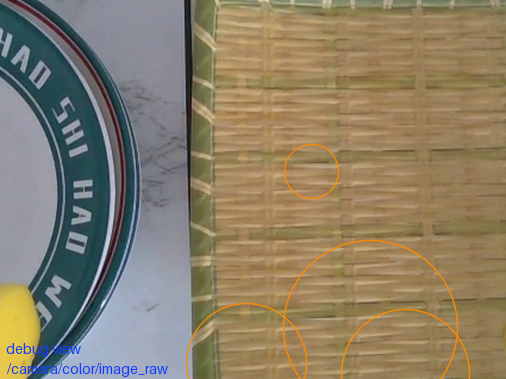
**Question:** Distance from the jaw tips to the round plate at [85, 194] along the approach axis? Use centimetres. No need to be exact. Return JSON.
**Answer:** {"answer_cm": 9}

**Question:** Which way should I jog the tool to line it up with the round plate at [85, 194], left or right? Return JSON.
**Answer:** {"answer": "left"}

